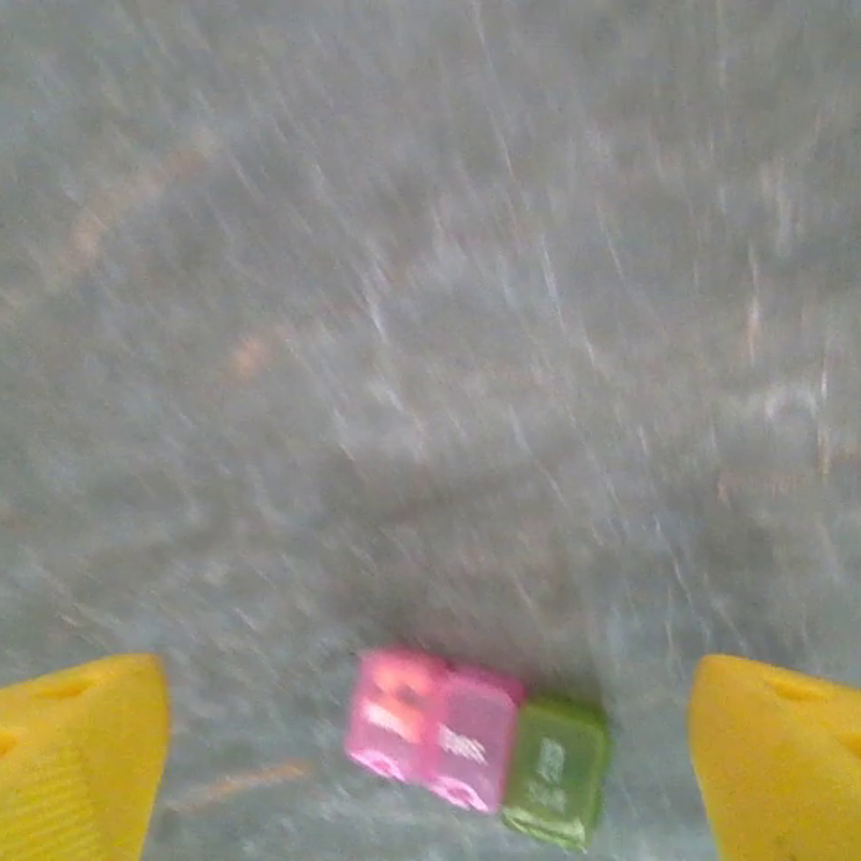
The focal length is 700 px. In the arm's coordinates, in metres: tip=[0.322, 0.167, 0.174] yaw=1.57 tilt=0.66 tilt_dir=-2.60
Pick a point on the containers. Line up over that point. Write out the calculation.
Containers: pixel (474, 739)
Spot straight below the gripper: (601, 568)
Offset right in the picture ≈ -0.040 m
Offset up in the picture ≈ -0.056 m
Picture right, in the arm's axes = (cos(yaw), sin(yaw)) = (cos(1.57), sin(1.57)) = (0.001, 1.000)
Picture up, in the arm's axes = (-sin(yaw), cos(yaw)) = (-1.000, 0.001)
Move = offset right · picture right + offset up · picture up = -0.040 · (0.001, 1.000) + (-0.056) · (-1.000, 0.001) = (0.056, -0.040) m
Target = tip + move = (0.322, 0.167) + (0.056, -0.040) = (0.378, 0.127) m
Distance to move = √(0.056² + (-0.040)²) = 0.069 m
Lined up already (within 0.02 m)? 0.069 ≥ 0.02, so no
